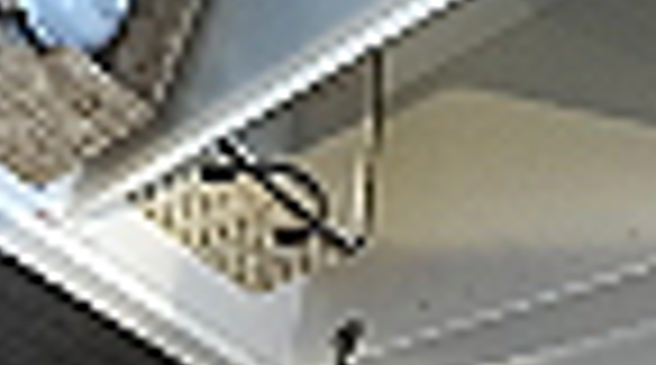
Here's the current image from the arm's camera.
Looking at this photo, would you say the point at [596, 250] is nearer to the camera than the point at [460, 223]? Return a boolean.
true
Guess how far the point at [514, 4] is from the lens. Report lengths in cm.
about 125.2 cm
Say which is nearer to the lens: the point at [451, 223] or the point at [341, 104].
the point at [451, 223]
